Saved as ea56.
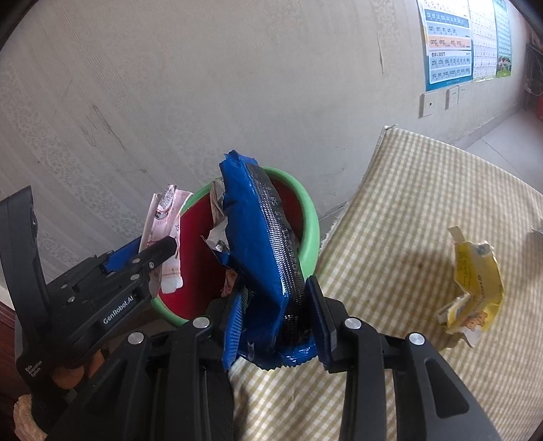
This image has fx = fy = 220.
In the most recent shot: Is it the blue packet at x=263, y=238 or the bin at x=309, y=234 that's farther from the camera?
the bin
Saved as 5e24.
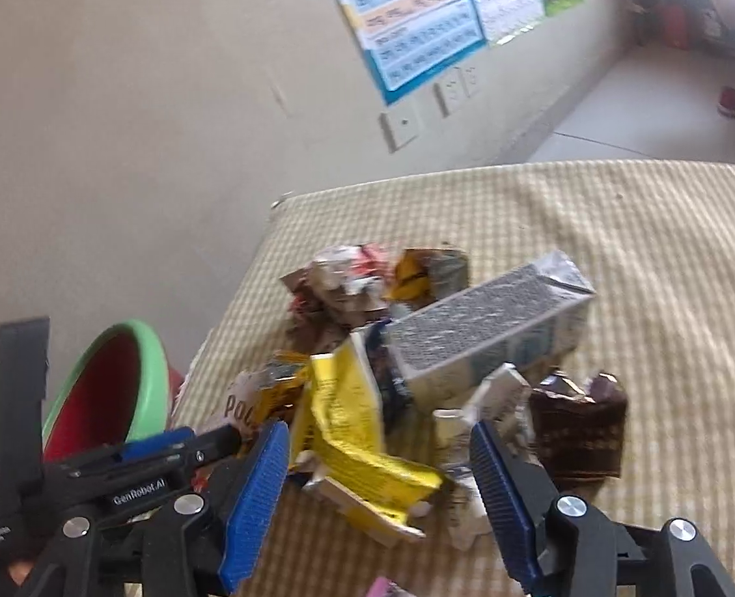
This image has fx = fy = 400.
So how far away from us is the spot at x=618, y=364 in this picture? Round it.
20 cm
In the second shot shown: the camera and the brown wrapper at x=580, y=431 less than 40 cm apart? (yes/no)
yes
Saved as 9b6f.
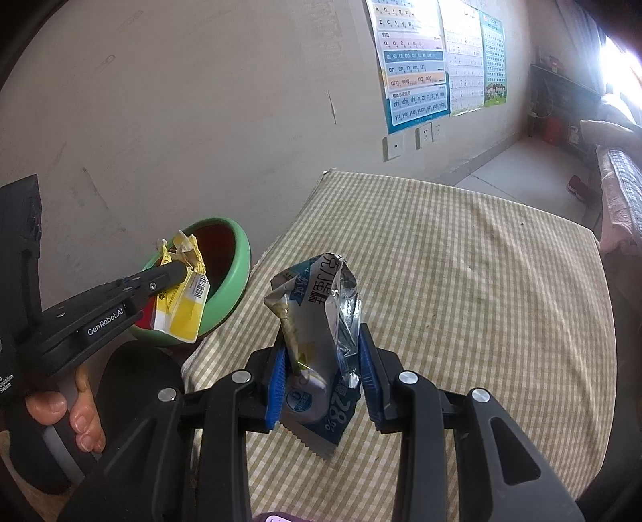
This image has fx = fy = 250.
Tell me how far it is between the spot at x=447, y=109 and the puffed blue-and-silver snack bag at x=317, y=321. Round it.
108 cm
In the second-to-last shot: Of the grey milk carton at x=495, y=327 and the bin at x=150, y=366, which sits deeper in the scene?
the bin
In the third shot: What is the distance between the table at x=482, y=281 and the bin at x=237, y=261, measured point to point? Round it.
31 cm
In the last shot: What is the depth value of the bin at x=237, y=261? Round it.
32 cm
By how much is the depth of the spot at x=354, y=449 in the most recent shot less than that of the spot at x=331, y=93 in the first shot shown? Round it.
23 cm
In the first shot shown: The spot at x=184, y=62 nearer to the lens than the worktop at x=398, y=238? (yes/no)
no
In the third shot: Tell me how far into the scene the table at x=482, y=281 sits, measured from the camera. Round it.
25 cm
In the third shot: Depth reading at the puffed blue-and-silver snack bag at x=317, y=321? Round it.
10 cm
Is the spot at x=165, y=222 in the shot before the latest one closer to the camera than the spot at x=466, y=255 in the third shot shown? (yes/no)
no
